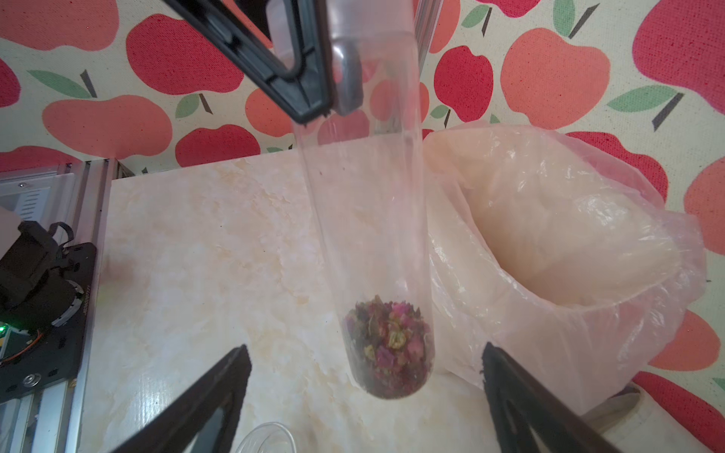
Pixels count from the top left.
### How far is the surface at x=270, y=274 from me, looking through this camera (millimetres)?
The surface at x=270, y=274 sits about 439 millimetres away.

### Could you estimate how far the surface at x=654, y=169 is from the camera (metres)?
Roughly 0.369 metres from the viewpoint.

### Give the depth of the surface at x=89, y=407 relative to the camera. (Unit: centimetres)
It's about 30.1 centimetres away.

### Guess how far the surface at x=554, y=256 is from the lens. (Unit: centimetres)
I'd say 35.1 centimetres.

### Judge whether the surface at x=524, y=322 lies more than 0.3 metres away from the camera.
no

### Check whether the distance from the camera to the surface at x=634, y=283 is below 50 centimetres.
yes

